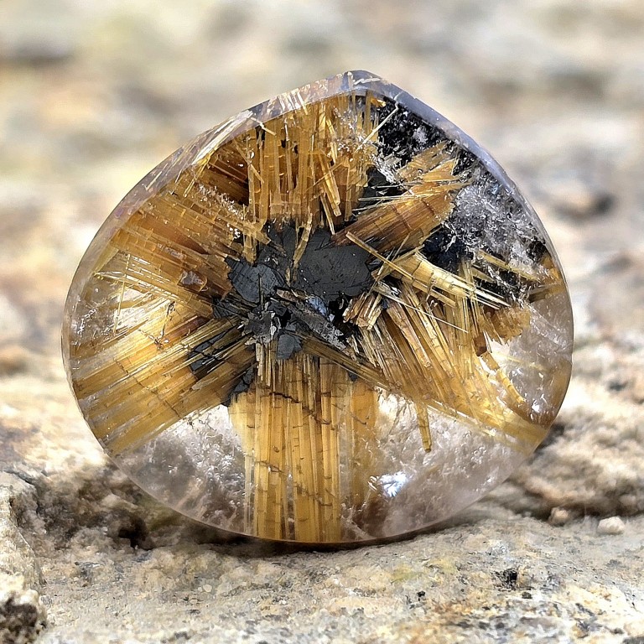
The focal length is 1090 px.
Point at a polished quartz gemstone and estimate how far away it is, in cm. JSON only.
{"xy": [319, 319], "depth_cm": 4.5}
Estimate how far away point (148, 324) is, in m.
0.046
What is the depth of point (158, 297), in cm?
4.5
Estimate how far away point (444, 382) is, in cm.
4.6
